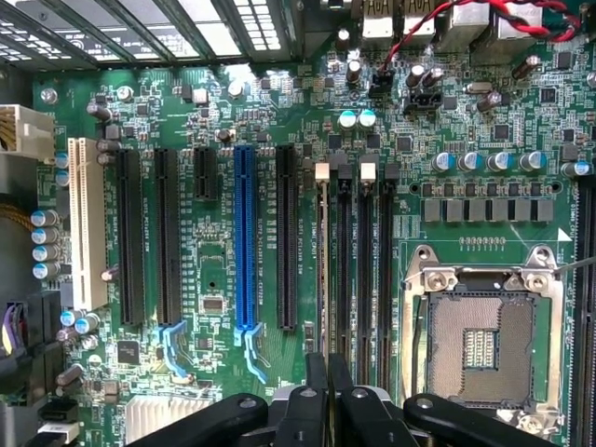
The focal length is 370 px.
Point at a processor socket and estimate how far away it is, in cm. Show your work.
Location: (484, 336)
Edge pixels: (400, 338), (561, 342)
Span in the image = √((561 − 400)² + (342 − 338)²) = 161 px
Actual span ≈ 7.8 cm
Depth = focal length × actual span ÷ span in the image = 370 × 7.8 ÷ 161 = 17.9 cm
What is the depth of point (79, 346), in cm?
19.9
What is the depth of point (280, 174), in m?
0.178
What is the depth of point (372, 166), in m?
0.162
